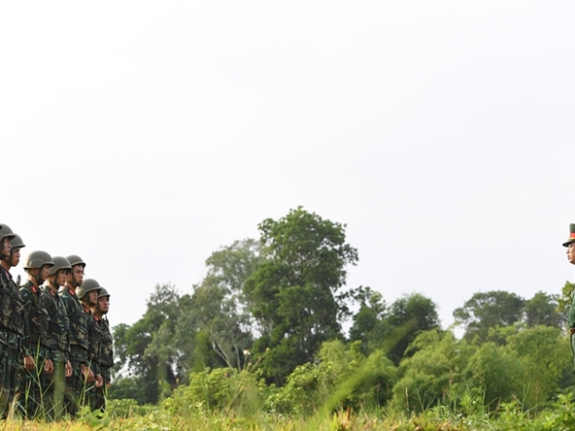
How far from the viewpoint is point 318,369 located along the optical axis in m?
3.04

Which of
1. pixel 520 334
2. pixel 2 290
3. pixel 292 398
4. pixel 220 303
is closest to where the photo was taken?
pixel 292 398

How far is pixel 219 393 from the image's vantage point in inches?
148

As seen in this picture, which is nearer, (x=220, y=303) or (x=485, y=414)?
(x=485, y=414)

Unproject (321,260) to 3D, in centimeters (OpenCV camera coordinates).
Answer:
(197, 266, 5981)

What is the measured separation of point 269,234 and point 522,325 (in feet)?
62.8

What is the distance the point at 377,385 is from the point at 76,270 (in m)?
13.2

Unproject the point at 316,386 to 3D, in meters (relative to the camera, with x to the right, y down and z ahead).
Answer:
(0.09, 0.51, 3.01)

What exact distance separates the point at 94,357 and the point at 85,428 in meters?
9.78

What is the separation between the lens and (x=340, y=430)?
592 centimetres

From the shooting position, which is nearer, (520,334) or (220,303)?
(520,334)

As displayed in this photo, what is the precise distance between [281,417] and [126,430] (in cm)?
130

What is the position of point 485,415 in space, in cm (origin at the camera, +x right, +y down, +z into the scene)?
(143, 145, 737)

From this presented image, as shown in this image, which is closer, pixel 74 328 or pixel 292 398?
pixel 292 398

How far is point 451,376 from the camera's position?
569 cm

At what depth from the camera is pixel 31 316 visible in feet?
43.8

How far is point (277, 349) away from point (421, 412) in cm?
4547

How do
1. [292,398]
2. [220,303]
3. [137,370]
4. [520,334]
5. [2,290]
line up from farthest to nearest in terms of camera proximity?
[220,303]
[520,334]
[2,290]
[137,370]
[292,398]

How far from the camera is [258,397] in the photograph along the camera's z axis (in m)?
3.61

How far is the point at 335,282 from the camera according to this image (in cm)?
5963

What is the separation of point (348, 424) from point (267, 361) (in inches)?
1930

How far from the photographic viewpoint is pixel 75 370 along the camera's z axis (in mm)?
14562

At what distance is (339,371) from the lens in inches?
113
